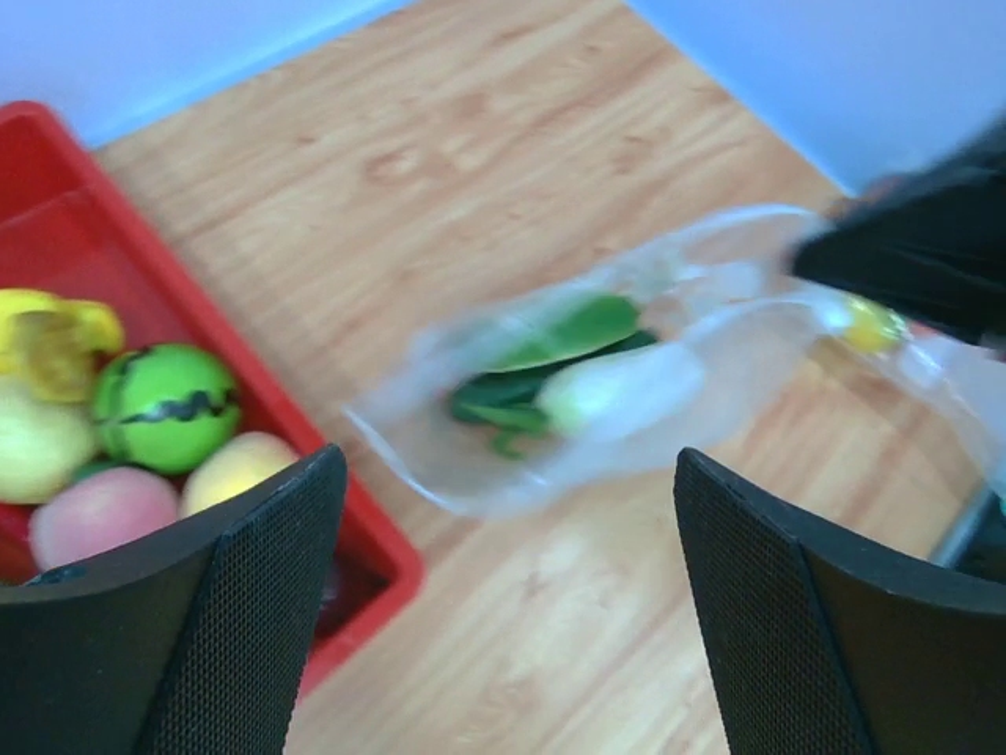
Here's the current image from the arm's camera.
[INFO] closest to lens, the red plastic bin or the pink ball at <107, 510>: The pink ball.
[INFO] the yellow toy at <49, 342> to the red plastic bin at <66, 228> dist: 7.3 inches.
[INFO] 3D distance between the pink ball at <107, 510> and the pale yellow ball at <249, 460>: 3.0 inches.
